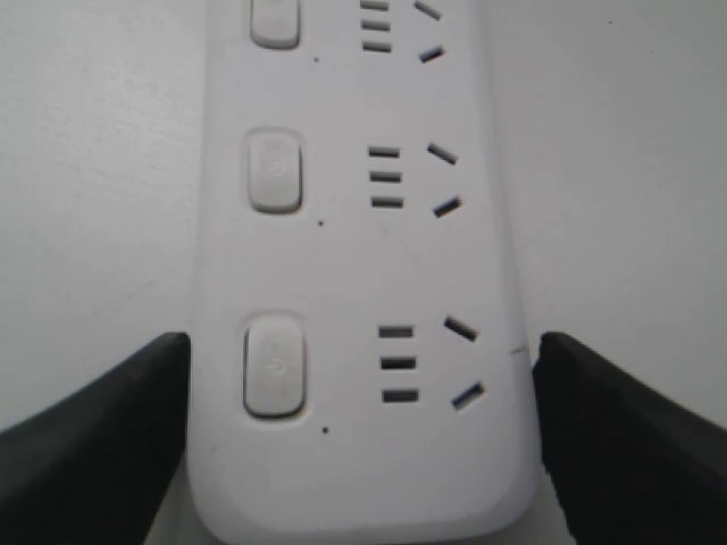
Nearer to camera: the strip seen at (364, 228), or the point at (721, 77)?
strip seen at (364, 228)
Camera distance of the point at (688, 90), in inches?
7
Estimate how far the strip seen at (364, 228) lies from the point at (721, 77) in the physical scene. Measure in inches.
6
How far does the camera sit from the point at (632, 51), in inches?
7
